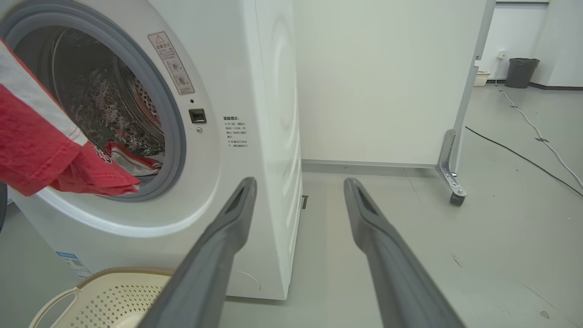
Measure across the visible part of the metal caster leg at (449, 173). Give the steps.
Actual size ≈ 25.1 cm
Edges: (444, 140), (455, 205)
Size in pixels = √((455 − 444)² + (205 − 140)²) = 66 px
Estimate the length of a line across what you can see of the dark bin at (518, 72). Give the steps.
Actual size ≈ 24.1 cm
Edges: (508, 70), (532, 75)
Size in pixels = √((532 − 508)² + (75 − 70)²) = 25 px
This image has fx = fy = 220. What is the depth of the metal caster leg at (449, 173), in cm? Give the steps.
Depth = focal length × actual size / size in pixels = 220 × 25.1 / 66 = 83.7 cm
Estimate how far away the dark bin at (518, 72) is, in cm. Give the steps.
Depth = focal length × actual size / size in pixels = 220 × 24.1 / 25 = 212.1 cm
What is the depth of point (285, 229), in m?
0.48
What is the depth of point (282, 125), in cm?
43.2
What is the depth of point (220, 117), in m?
0.30
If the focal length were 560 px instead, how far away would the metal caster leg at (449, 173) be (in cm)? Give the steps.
Depth = focal length × actual size / size in pixels = 560 × 25.1 / 66 = 213.0 cm
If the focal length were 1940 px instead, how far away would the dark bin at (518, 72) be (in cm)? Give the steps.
Depth = focal length × actual size / size in pixels = 1940 × 24.1 / 25 = 1870.2 cm
